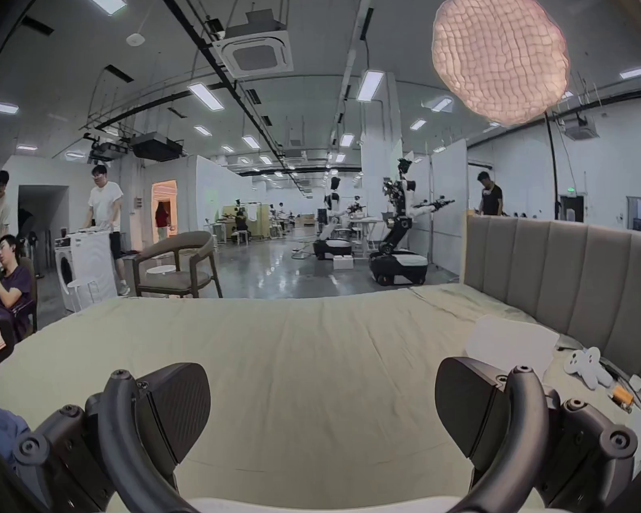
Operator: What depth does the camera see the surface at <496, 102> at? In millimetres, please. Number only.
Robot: 797
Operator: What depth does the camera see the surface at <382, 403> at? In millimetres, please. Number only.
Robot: 381
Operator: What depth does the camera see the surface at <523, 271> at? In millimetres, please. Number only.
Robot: 620
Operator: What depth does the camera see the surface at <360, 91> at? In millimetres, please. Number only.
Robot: 3787
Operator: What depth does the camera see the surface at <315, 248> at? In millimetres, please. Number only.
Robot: 4182
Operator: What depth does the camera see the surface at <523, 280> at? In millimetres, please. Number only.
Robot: 619
